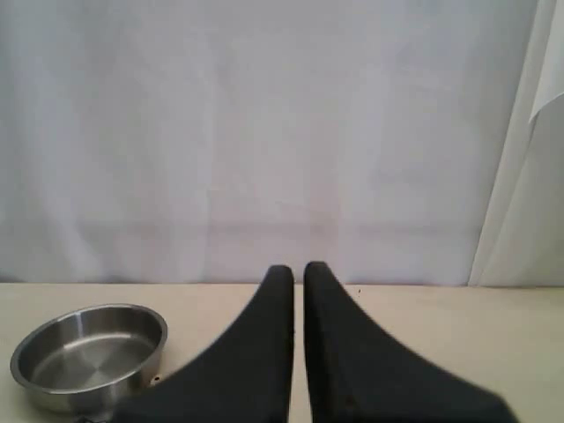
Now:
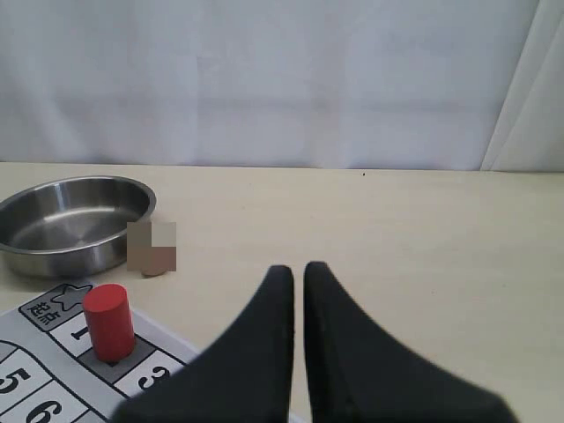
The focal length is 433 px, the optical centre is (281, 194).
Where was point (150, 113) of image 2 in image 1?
[163, 237]
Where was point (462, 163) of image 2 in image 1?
[450, 279]
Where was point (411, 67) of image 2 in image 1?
[397, 196]
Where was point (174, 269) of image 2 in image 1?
hidden
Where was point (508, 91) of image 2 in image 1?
[486, 216]
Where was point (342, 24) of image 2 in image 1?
[334, 162]
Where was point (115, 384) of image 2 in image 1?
out of view
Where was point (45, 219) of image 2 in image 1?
[65, 348]
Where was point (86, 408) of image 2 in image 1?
out of view
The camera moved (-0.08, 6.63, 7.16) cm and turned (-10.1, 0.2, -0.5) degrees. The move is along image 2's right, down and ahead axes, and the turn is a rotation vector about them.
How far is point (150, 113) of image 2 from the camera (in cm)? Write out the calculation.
Same point in image 1: (163, 237)
Lens distortion: small
Corrected for the turn = (163, 237) rotated by (10.1, -0.2, 0.5) degrees = (162, 159)
Shift in y = 159 - 113 = 46 px
Pixels from centre = 159 - 194 = -35 px
Depth = (focal length × move down - pixels from centre × move ahead) / shift = (433 × 6.63 - (-35) × 7.16) / 46 = (2870.79 - (-250.6)) / 46 = 3121.39 / 46 = 67.9 cm
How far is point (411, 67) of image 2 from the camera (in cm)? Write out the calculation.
Same point in image 1: (397, 196)
Lens distortion: small
Corrected for the turn = (397, 196) rotated by (10.1, -0.2, 0.5) degrees = (397, 120)
Shift in y = 120 - 67 = 53 px
Pixels from centre = 120 - 194 = -74 px
Depth = (focal length × move down - pixels from centre × move ahead) / shift = (433 × 6.63 - (-74) × 7.16) / 53 = (2870.79 - (-529.84)) / 53 = 3400.63 / 53 = 64.2 cm
